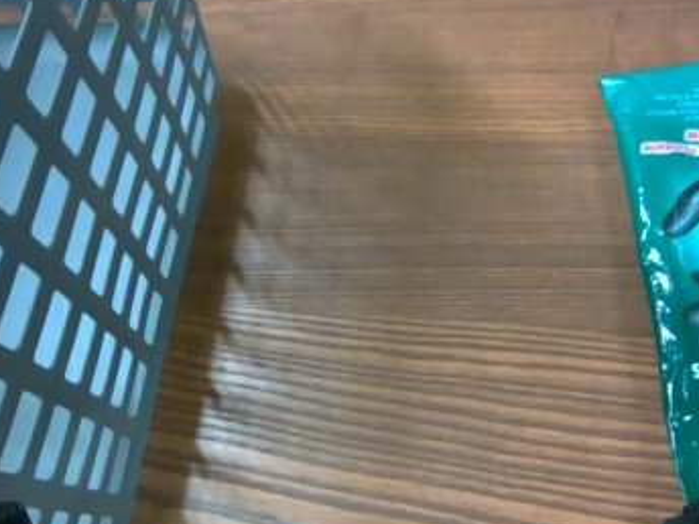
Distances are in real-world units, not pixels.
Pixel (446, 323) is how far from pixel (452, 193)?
about 82 millimeters
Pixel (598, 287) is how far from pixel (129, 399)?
about 250 millimeters
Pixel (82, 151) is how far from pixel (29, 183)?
about 35 millimeters
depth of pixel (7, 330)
about 207 millimeters
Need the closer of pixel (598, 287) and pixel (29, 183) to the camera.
pixel (29, 183)
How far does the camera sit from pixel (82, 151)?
about 246 millimeters
